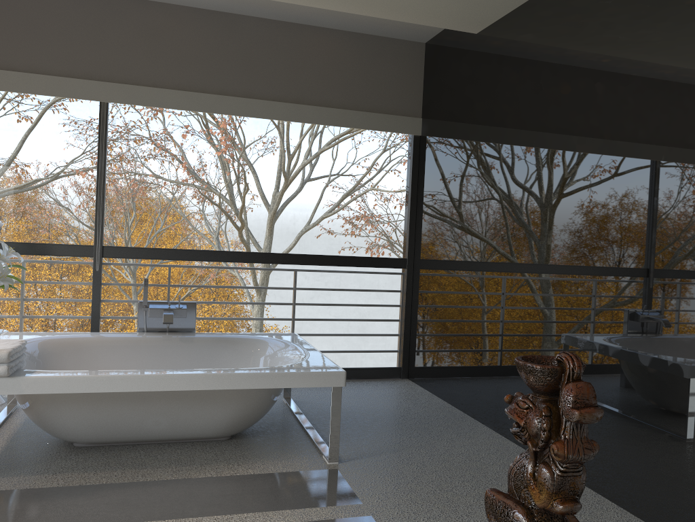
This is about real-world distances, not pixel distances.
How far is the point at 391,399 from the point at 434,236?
1.37 meters

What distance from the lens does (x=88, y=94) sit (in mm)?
4559

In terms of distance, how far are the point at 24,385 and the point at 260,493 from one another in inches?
47.8

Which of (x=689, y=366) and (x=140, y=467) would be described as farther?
(x=140, y=467)

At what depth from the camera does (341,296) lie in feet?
23.2

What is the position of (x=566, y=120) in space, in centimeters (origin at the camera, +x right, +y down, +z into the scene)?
(123, -76, 339)

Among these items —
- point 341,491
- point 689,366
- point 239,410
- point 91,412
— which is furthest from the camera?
point 239,410

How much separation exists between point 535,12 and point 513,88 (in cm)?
47

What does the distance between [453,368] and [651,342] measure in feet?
6.54

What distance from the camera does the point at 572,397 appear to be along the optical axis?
74 cm

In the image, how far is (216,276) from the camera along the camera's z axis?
33.7 meters

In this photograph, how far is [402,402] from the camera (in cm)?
462

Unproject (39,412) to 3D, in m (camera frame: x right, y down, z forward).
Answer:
(-1.61, 0.82, 3.13)

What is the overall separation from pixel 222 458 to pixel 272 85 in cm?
302

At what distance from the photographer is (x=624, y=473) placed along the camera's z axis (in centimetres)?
287

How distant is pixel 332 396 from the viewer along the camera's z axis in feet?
10.6

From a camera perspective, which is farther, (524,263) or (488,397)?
(488,397)

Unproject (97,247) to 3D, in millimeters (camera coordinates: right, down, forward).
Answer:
(-1923, -61, 4628)

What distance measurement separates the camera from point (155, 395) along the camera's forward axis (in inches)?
126

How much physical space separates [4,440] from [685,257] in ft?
11.9

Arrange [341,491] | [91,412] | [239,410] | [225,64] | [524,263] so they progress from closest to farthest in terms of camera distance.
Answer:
1. [341,491]
2. [91,412]
3. [239,410]
4. [524,263]
5. [225,64]

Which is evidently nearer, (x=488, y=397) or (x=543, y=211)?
(x=543, y=211)

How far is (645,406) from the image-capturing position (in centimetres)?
276
